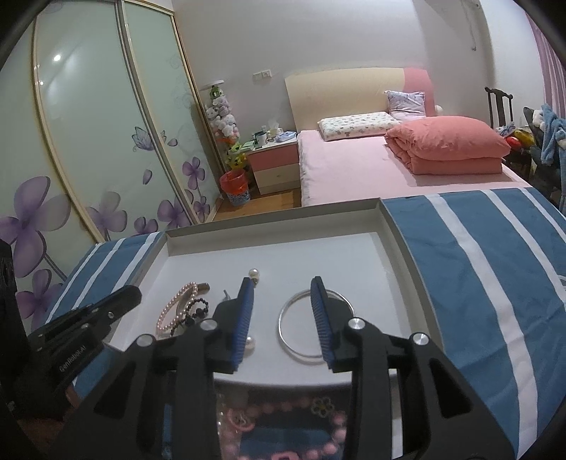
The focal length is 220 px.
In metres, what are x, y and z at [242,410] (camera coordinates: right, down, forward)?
(-0.030, 0.137, 0.121)

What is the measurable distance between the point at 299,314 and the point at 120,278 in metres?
0.328

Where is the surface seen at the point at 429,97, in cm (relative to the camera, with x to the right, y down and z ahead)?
(148.5, -134.5, 149.4)

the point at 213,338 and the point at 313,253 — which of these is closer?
the point at 213,338

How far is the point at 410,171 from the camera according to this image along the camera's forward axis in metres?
0.975

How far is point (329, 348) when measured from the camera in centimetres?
7.2

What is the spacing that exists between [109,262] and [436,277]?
1.874 feet

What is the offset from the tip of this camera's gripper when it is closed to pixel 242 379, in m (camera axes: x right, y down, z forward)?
(-0.035, 0.089, 0.021)

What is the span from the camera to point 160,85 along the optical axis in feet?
4.091

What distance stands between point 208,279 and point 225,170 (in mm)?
2137

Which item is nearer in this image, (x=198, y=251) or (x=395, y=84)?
(x=198, y=251)

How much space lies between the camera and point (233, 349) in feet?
0.231

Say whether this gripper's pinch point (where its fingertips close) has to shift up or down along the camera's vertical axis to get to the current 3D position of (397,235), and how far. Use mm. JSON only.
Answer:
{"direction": "up", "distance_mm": 31}

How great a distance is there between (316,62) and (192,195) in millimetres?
1678

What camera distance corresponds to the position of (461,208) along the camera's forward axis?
0.802ft

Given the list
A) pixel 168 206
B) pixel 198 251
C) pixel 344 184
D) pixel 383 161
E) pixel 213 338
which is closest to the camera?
pixel 213 338

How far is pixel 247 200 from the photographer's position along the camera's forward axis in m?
2.036

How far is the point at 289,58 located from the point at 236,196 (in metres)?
1.444

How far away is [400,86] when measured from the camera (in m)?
1.517

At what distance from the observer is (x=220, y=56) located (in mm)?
1557

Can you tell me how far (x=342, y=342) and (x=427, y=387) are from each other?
0.038m

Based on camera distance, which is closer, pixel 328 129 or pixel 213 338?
pixel 213 338

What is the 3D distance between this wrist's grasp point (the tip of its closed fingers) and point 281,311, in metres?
0.078

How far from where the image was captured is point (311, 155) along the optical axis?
1.410 metres

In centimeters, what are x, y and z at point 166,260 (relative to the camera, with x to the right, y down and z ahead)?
(-18.6, 4.8, 31.2)

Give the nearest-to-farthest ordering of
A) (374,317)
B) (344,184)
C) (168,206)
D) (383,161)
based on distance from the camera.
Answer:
(374,317) → (344,184) → (383,161) → (168,206)

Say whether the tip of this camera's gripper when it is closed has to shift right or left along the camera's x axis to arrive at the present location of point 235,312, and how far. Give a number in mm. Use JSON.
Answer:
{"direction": "left", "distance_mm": 22}
